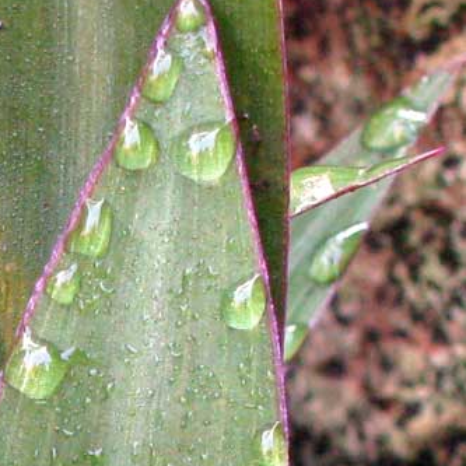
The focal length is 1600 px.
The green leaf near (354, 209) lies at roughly 10.5 centimeters from the camera.
